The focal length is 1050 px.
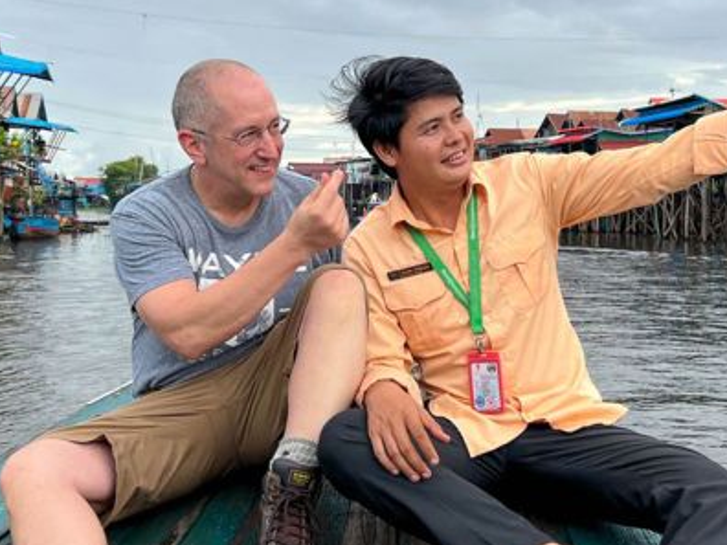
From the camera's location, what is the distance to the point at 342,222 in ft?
8.21

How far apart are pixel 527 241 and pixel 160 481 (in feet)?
3.75

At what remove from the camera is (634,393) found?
28.2ft

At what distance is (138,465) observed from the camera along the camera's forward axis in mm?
2721

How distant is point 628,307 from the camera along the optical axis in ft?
49.6

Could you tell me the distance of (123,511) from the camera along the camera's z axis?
273 centimetres

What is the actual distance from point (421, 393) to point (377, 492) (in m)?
0.44

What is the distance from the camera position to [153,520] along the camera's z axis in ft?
9.52

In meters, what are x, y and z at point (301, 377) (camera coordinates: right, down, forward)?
(-0.15, 0.25, 2.59)

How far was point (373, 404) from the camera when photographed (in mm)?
2450

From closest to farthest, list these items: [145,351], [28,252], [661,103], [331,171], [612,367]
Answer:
[331,171], [145,351], [612,367], [28,252], [661,103]

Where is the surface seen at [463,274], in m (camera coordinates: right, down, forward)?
(0.27, 0.00, 2.79)

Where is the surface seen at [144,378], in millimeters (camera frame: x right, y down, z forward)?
(-624, 301, 3082)

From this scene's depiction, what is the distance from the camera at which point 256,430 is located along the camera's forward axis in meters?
3.02

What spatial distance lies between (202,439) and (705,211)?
115 ft

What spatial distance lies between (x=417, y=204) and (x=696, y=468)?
1.02 m

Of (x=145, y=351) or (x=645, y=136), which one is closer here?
(x=145, y=351)

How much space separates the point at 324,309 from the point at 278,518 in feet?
1.67

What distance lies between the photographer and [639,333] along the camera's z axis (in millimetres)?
12340

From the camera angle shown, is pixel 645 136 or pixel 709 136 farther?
pixel 645 136

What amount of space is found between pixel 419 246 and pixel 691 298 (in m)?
14.4

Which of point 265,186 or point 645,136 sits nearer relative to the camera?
point 265,186

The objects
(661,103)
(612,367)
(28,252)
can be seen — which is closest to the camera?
(612,367)
